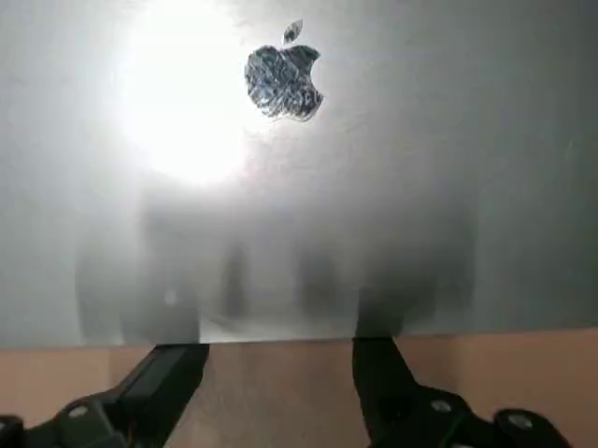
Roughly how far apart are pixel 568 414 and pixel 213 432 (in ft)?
0.534

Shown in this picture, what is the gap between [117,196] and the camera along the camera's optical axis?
121mm

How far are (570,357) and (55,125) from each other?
0.229 metres

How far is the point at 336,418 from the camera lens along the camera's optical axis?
15.6 centimetres

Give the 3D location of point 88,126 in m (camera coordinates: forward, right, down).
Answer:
(0.117, -0.070, -0.033)

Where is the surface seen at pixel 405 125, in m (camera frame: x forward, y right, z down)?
(0.116, 0.033, -0.033)

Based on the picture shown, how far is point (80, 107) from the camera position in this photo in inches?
4.56

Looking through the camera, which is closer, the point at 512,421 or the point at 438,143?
the point at 512,421

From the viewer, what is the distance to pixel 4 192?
122 mm

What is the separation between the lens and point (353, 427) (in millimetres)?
156

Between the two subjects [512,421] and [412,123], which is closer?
[512,421]

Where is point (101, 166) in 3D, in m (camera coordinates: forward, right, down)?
(0.119, -0.067, -0.020)

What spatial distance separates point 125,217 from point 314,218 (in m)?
0.064

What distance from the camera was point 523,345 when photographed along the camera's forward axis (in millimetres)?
162

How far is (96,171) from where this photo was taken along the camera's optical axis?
0.120 meters

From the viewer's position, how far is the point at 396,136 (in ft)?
0.384

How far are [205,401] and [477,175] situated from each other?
0.138 m

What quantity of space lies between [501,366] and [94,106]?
0.636 ft

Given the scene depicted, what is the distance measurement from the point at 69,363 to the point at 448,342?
16.1 centimetres

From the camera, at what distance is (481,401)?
16.4 cm
